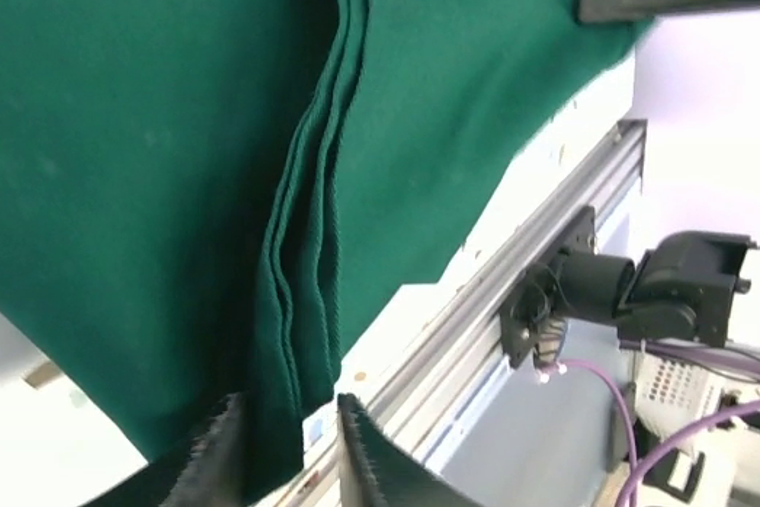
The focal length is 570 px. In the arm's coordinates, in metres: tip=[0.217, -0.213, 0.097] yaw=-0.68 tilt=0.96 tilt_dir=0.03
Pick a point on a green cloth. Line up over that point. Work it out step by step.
Green cloth: at (188, 159)
Going straight down, the gripper lands at: (293, 398)
Offset right in the picture ~ 0.011 m (measured parallel to the ground, though from here the point appears left of the landing spot)
Offset up in the picture ~ 0.059 m
Picture right, in the arm's axes = (cos(yaw), sin(yaw)) = (cos(-0.68), sin(-0.68)) = (0.778, -0.629)
Picture up, in the arm's axes = (-sin(yaw), cos(yaw)) = (0.629, 0.778)
Move = offset right * picture right + offset up * picture up = 0.011 * (0.778, -0.629) + 0.059 * (0.629, 0.778) = (0.046, 0.039) m
New position = tip + move = (0.217, -0.213) + (0.046, 0.039) = (0.263, -0.174) m
Length of the move = sqrt(0.046**2 + 0.039**2) = 0.060 m
Lined up to begin with (within 0.02 m)? 0.060 >= 0.02, so no
